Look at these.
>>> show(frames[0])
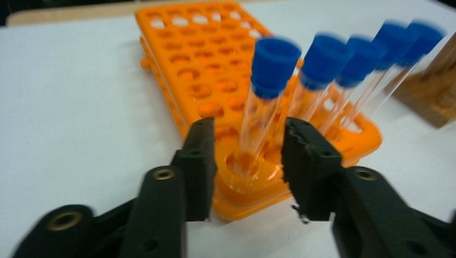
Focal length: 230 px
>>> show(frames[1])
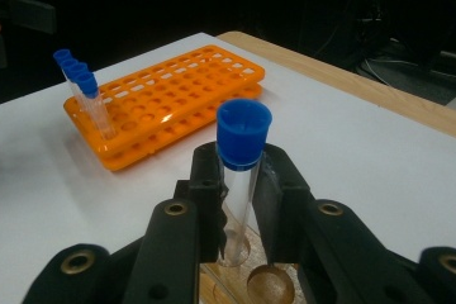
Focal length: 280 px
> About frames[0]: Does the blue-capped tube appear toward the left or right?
right
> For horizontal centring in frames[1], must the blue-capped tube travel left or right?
right
